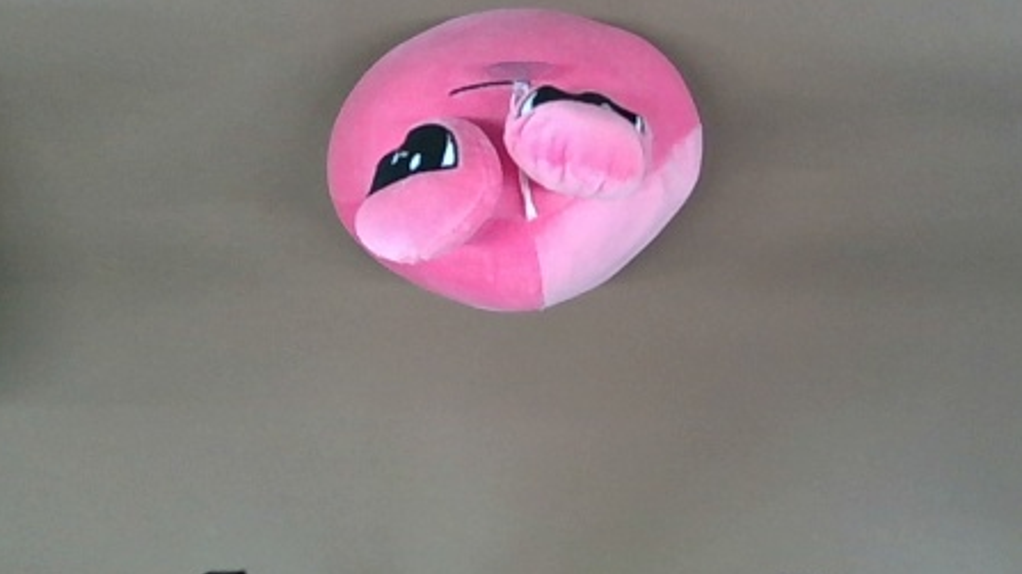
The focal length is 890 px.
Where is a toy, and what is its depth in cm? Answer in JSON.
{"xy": [515, 147], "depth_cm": 33.8}
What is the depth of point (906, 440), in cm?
61.4
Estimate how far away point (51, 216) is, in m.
0.54
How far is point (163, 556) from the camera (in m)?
0.65
